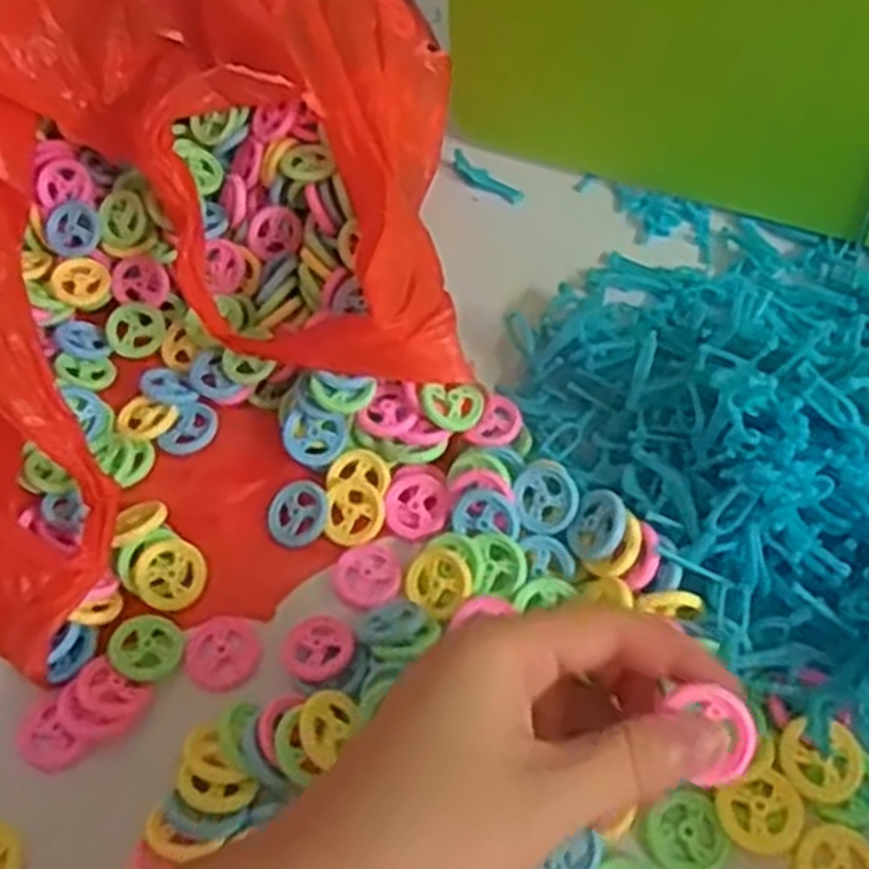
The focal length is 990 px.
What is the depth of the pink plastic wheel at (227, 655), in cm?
40.8
